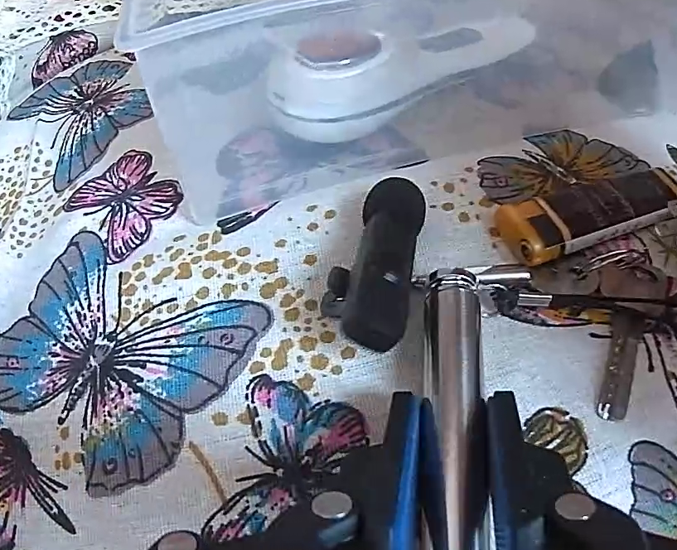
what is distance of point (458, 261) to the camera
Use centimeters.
15.5
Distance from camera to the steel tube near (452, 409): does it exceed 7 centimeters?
yes
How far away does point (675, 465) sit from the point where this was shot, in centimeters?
10.6
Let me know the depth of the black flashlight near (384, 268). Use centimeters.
13.0
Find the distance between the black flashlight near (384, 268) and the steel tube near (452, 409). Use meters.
0.041
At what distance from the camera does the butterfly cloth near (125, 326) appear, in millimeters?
149
